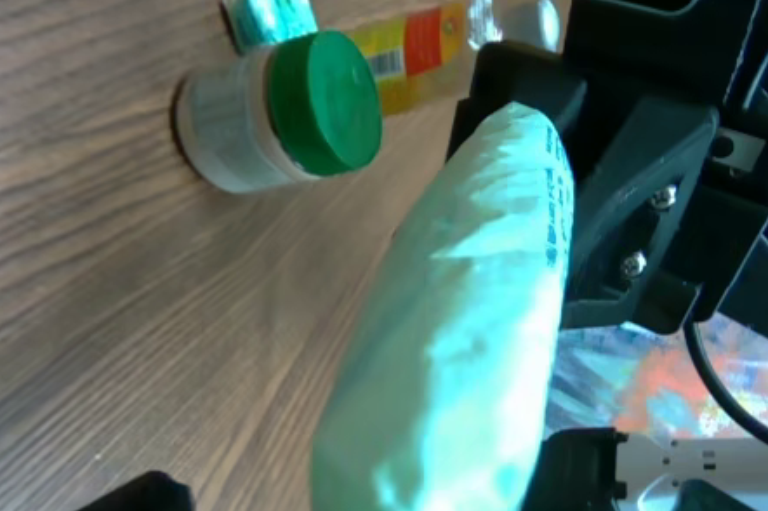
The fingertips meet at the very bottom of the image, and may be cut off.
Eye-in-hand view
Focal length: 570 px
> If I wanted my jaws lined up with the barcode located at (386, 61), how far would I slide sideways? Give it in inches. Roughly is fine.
Left 1 inch
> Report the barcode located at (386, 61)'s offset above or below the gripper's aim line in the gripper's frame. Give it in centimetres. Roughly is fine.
Up 5 centimetres
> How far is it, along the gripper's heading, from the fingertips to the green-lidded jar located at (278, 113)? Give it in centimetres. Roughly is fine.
Approximately 20 centimetres
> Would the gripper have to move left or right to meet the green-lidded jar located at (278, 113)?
Left
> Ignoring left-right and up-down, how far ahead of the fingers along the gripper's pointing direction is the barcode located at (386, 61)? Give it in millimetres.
Approximately 311 millimetres
